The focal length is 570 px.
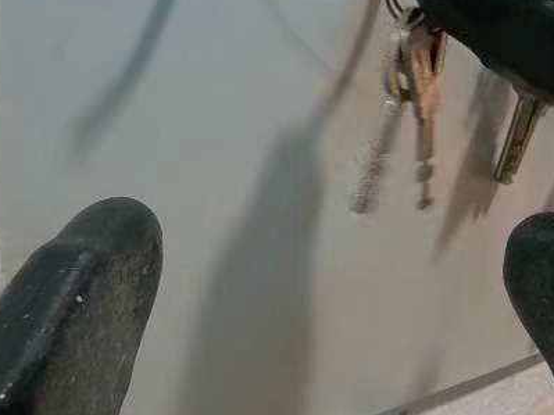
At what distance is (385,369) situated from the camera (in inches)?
8.25

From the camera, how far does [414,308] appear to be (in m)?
0.206

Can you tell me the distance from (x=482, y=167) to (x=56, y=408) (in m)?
0.174

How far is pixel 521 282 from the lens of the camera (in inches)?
3.76

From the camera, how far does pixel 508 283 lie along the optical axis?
100 mm

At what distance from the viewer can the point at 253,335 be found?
0.175 meters

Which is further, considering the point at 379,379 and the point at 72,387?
the point at 379,379

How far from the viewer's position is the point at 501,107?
19.8 cm

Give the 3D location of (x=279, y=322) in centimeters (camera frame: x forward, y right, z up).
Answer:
(17.8, 0.1, -3.6)

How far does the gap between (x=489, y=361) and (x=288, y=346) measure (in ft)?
0.351

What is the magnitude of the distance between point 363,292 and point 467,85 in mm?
78

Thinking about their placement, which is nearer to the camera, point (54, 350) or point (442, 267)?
point (54, 350)

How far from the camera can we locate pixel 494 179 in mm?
207

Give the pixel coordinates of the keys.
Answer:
(414, 85)

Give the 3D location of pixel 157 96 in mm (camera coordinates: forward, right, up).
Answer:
(138, -29, 27)

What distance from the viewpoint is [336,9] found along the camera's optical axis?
15.4 cm

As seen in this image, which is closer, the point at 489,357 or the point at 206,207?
the point at 206,207

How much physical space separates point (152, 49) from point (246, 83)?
0.027 metres
